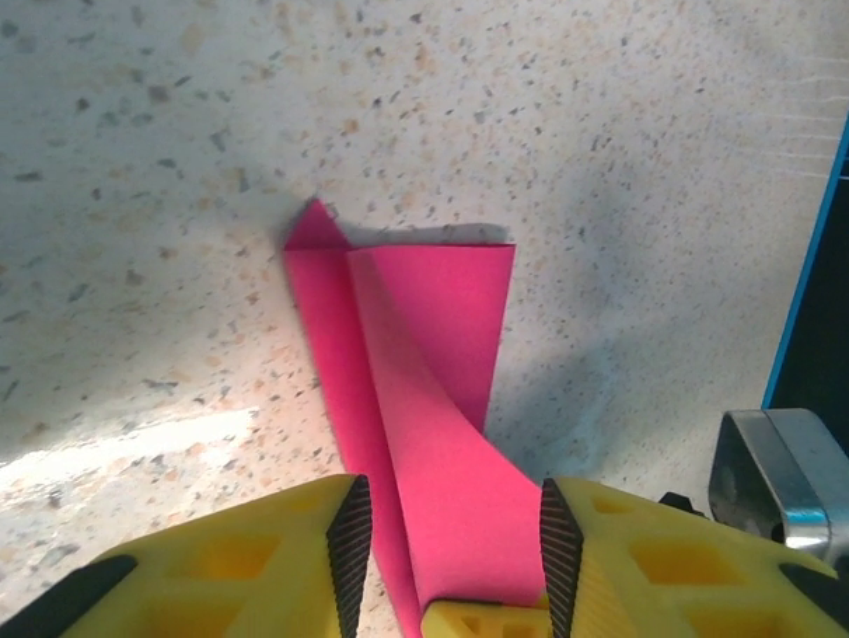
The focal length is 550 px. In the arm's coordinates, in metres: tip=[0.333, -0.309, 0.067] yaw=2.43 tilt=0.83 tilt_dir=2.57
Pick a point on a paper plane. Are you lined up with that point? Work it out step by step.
Paper plane: pixel (422, 372)
Spot straight below the gripper: (285, 388)
Offset right in the picture ≈ 0.036 m
Offset up in the picture ≈ -0.007 m, ignoring height (the point only appears above the landing spot because of the viewpoint)
Picture right, in the arm's axes = (cos(yaw), sin(yaw)) = (cos(2.43), sin(2.43)) = (-0.757, 0.653)
Picture up, in the arm's axes = (-sin(yaw), cos(yaw)) = (-0.653, -0.757)
Move = offset right × picture right + offset up × picture up = 0.036 × (-0.757, 0.653) + (-0.007) × (-0.653, -0.757) = (-0.023, 0.029) m
New position = tip + move = (0.333, -0.309) + (-0.023, 0.029) = (0.310, -0.280) m
Length of the move = √((-0.023)² + 0.029²) = 0.037 m
Lined up (within 0.02 m)? 0.037 ≥ 0.02, so no
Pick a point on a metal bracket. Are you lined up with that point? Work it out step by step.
Metal bracket: pixel (785, 485)
Spot straight below the gripper: (285, 388)
Offset right in the picture ≈ 0.076 m
Offset up in the picture ≈ -0.023 m
Picture right, in the arm's axes = (cos(yaw), sin(yaw)) = (cos(2.43), sin(2.43)) = (-0.757, 0.653)
Picture up, in the arm's axes = (-sin(yaw), cos(yaw)) = (-0.653, -0.757)
Move = offset right × picture right + offset up × picture up = 0.076 × (-0.757, 0.653) + (-0.023) × (-0.653, -0.757) = (-0.043, 0.067) m
New position = tip + move = (0.333, -0.309) + (-0.043, 0.067) = (0.290, -0.242) m
Length of the move = √((-0.043)² + 0.067²) = 0.080 m
Lined up (within 0.02 m)? 0.080 ≥ 0.02, so no
